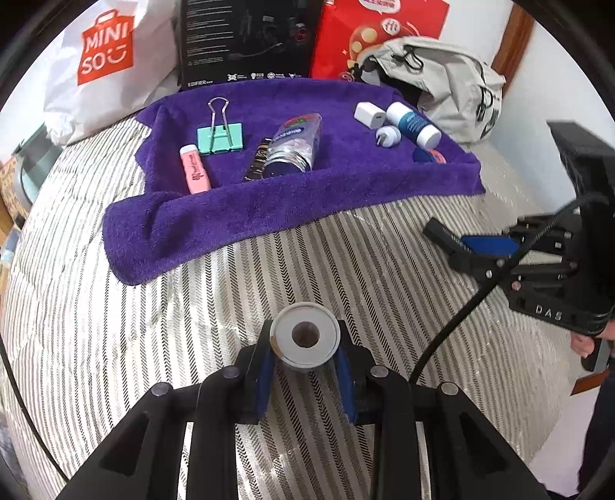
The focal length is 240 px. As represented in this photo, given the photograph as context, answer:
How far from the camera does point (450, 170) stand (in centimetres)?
18.5

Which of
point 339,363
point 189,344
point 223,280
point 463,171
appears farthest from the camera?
point 463,171

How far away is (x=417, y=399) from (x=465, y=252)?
5.63 inches

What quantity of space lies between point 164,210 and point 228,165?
0.294 feet

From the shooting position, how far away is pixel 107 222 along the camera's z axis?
9.6 centimetres

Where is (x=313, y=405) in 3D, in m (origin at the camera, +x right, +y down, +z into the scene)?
(0.005, 0.073, 0.110)

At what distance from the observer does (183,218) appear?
0.389ft

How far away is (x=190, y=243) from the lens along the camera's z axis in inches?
5.25

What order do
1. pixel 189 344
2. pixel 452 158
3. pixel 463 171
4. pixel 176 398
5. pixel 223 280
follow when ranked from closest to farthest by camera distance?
pixel 176 398, pixel 189 344, pixel 223 280, pixel 463 171, pixel 452 158

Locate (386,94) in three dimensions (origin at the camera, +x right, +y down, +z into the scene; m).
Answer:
(0.128, -0.270, 0.279)

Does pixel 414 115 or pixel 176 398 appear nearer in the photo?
pixel 176 398

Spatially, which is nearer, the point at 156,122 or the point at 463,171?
the point at 156,122

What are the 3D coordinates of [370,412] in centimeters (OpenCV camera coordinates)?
(2.2, 4.7, 6.4)

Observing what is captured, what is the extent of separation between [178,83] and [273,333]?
0.397 meters

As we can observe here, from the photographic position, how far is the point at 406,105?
0.872 ft

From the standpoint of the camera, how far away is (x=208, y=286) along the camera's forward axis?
5.31 inches

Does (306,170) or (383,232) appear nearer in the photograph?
(306,170)

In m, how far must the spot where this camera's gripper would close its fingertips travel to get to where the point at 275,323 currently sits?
0.034

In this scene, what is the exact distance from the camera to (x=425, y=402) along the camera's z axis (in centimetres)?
6.4

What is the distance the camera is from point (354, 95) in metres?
0.277

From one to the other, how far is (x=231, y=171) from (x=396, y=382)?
0.185m

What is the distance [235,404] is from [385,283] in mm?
121

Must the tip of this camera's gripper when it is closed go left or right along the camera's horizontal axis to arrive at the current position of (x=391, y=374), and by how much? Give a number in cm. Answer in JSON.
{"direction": "right", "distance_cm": 3.2}

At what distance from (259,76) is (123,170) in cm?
25.9

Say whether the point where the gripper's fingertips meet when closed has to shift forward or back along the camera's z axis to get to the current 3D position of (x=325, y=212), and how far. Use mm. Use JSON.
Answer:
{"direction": "forward", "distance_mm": 35}

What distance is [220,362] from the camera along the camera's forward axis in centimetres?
11.5

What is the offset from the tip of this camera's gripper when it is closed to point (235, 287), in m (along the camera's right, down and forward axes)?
(-0.041, -0.022, 0.006)
